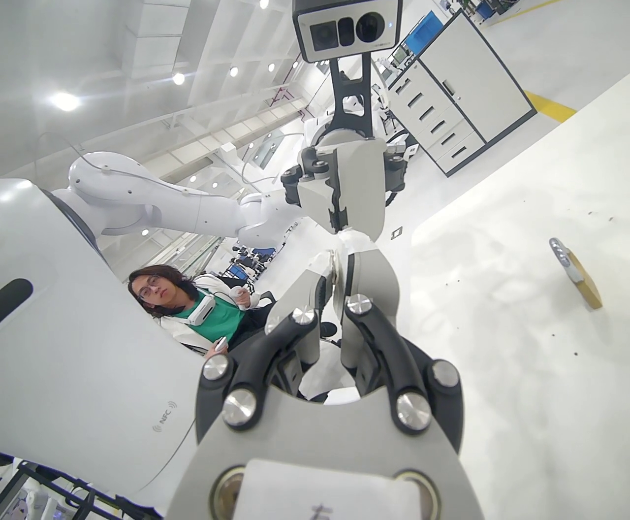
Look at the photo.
### Is the spot at pixel (188,428) in front of the spot at pixel (299,102), as seen from the camera?
Yes

### Is the spot at pixel (515,33) in front of the spot at pixel (319,93), as seen from the camera?
Yes

### Is the spot at pixel (390,235) in front of the spot at pixel (154,116), as seen from the camera?
Yes

### What depth would a depth sensor at the camera report for the spot at pixel (344,177)? Tell me briefly.
I'd estimate 17 centimeters.

### Give me the direct distance from the spot at pixel (299,102) to the spot at pixel (390,235). Tell me briefly.
I'd say 506 centimeters.

### How much distance lies between the spot at pixel (154,116) and the spot at pixel (344,177), point to point? Tell me briefly.
About 476 centimeters.

